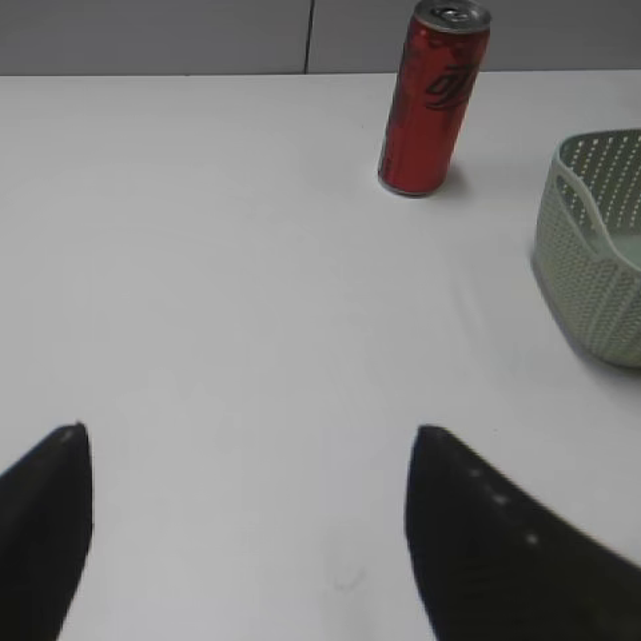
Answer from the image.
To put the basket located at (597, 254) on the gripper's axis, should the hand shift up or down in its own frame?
down
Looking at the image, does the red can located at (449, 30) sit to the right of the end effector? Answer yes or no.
yes
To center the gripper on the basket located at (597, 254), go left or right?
right
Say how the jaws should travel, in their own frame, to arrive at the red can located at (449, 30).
right by 14.7 cm; up by 8.2 cm; forward by 40.3 cm
